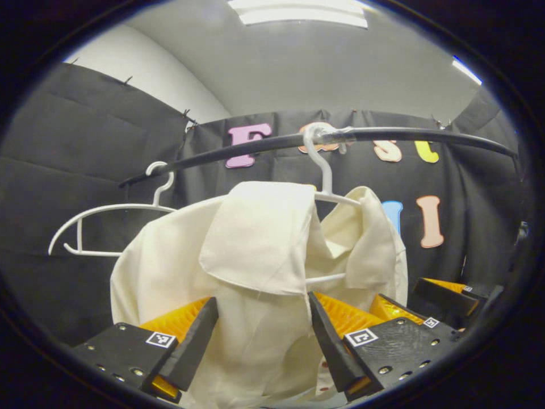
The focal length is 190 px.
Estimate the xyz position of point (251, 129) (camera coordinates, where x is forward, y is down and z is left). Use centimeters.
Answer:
(113.9, -58.6, 13.7)

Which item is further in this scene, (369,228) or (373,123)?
(373,123)

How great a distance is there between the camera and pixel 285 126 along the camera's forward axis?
3.550ft

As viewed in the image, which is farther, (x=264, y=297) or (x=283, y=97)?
(x=283, y=97)

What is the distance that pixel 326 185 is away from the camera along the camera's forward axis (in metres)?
0.22

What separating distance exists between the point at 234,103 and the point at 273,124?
5.788 ft

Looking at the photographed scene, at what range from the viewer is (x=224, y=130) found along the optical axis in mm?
1194

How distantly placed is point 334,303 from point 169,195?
116.0cm

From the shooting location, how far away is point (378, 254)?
0.649ft

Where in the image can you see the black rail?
(408, 137)

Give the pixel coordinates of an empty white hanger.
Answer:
[107,219]

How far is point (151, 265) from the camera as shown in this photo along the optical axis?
0.375 feet

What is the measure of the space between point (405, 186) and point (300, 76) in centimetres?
184.1

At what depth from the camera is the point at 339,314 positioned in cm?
10.3

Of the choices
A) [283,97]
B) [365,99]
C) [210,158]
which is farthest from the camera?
[283,97]

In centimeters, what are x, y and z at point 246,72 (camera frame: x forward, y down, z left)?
(168.7, -188.0, 28.5)

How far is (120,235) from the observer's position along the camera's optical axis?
648 millimetres

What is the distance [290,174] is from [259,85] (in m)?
1.85

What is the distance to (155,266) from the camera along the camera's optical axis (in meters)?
0.12
